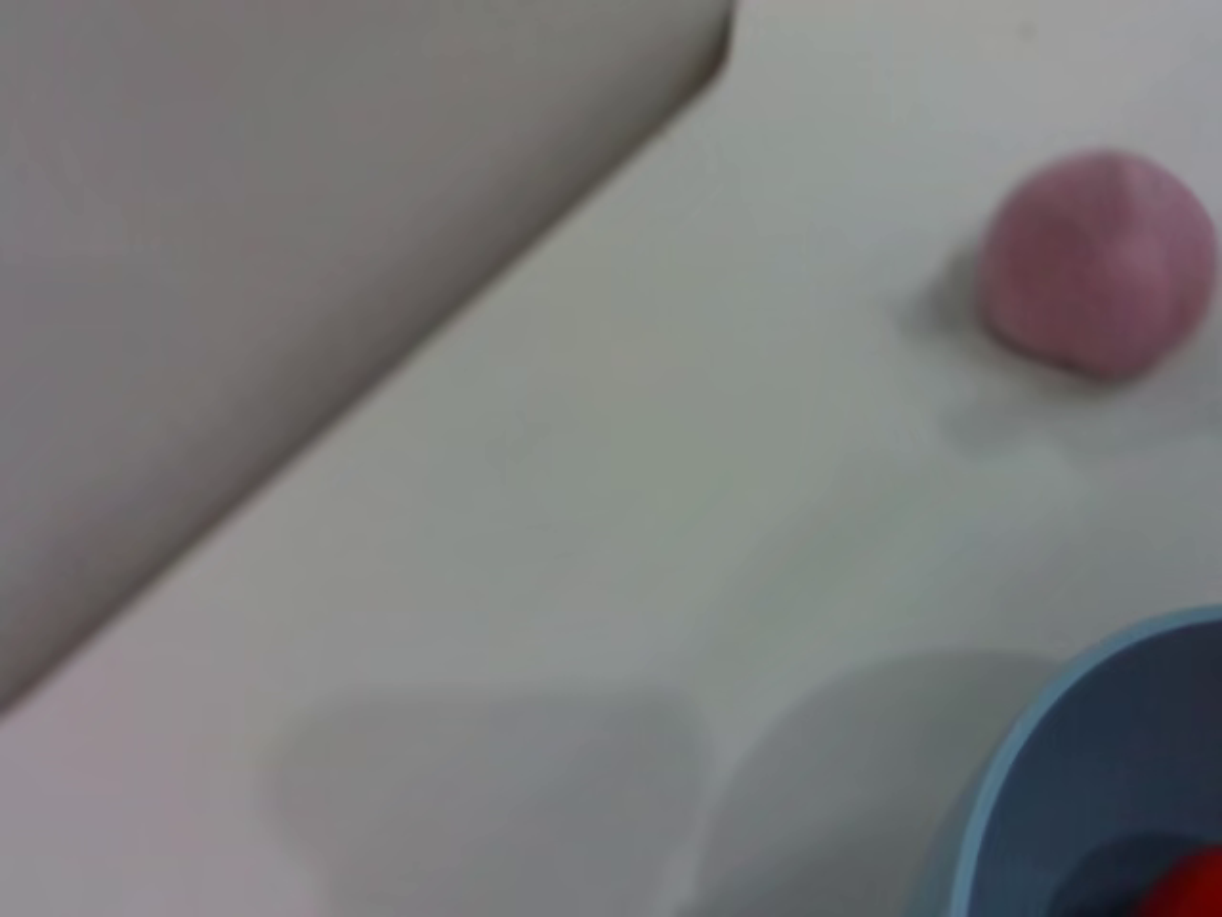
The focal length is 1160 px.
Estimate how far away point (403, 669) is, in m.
0.31
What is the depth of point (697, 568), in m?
0.32
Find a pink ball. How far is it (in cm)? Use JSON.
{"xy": [1098, 260], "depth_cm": 31.6}
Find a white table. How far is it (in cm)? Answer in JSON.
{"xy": [631, 575], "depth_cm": 31.9}
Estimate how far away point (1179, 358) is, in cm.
34.5
